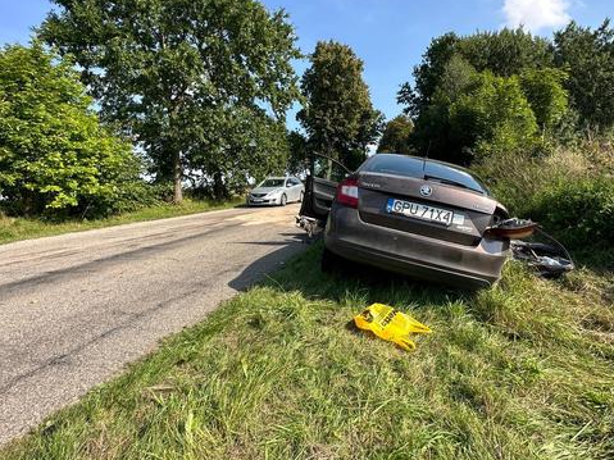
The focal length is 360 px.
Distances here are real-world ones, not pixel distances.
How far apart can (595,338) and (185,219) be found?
1203 cm

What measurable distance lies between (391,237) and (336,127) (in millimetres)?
32417

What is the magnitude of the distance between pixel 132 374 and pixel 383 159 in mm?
2911

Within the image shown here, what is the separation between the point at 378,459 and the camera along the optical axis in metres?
1.61

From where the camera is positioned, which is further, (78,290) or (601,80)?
(601,80)

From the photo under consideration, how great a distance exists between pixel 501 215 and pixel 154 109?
16.7 metres

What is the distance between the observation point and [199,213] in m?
15.7

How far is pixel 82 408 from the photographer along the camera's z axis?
1.99m

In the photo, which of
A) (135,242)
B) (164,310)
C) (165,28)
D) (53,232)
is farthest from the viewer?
(165,28)

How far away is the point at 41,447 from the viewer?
1.70 meters

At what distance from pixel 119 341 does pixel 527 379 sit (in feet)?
9.61

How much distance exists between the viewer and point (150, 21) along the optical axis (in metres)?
15.5

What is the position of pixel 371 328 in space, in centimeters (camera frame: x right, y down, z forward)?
(50, 75, 278)

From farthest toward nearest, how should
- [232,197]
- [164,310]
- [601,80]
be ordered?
1. [601,80]
2. [232,197]
3. [164,310]

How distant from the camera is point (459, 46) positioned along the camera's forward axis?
106 feet

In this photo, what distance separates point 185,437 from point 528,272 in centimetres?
390

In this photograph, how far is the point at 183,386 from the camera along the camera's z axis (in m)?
2.12

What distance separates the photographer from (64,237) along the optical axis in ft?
29.9

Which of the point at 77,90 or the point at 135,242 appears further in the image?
the point at 77,90

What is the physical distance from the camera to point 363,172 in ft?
11.2

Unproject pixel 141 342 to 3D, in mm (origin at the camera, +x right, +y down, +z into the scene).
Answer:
(-1283, 872, 2930)

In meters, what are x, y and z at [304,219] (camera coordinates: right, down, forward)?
(-0.03, -0.19, 6.26)

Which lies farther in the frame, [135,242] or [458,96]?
[458,96]
